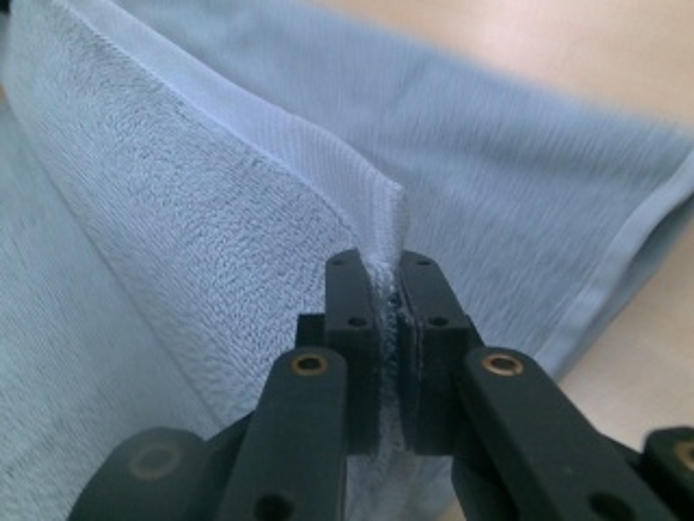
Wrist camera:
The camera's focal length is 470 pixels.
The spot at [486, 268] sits 15 centimetres from the camera.
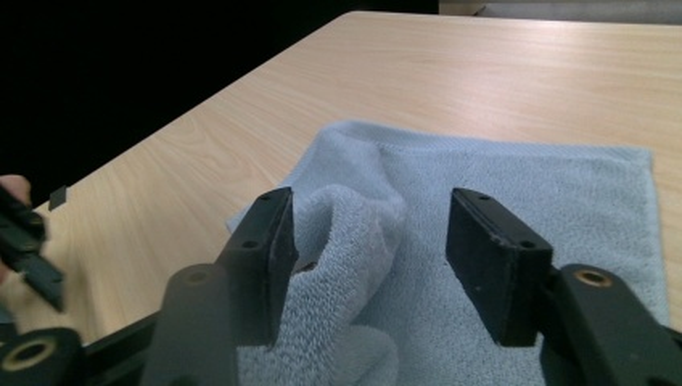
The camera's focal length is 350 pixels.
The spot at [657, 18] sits 112 centimetres from the camera.
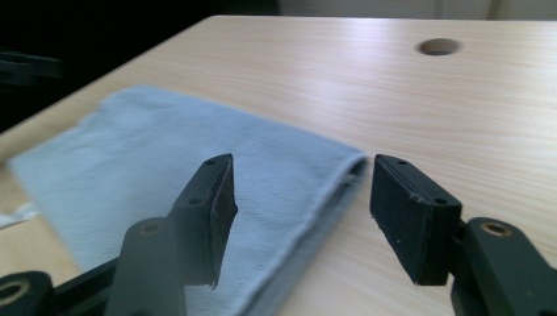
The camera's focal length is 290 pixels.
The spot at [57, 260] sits 25 centimetres from the camera.
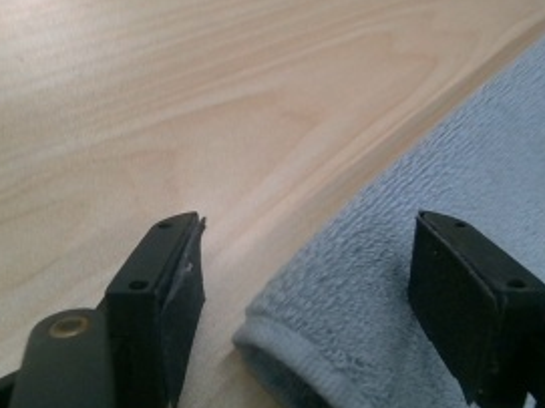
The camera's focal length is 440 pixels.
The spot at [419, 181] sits 13 centimetres from the camera.
